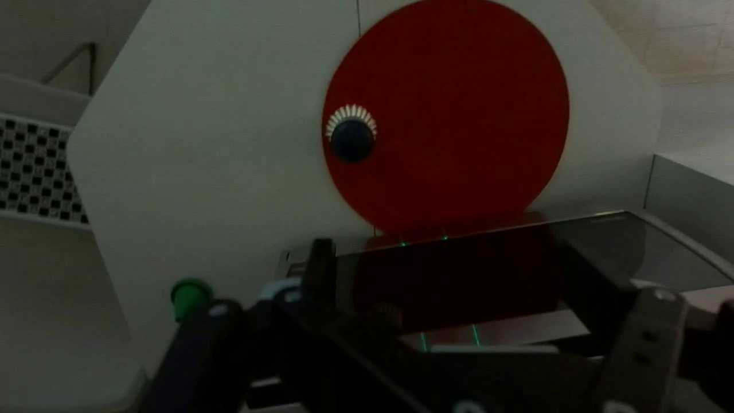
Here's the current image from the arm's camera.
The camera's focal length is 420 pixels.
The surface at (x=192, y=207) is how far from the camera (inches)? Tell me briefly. The distance between the lens and the surface at (x=192, y=207) is 26.3 in.
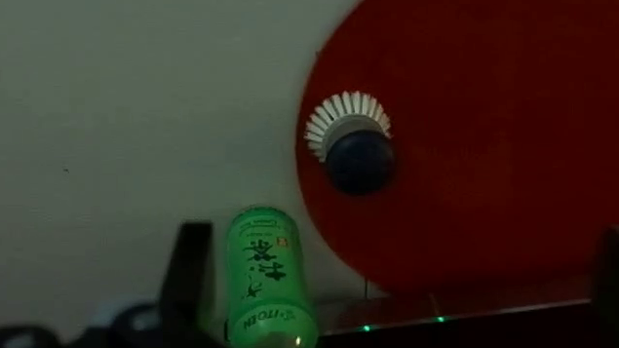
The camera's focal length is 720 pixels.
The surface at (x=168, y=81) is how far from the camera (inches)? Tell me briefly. The distance between the lens and the surface at (x=168, y=81) is 23.2 in.
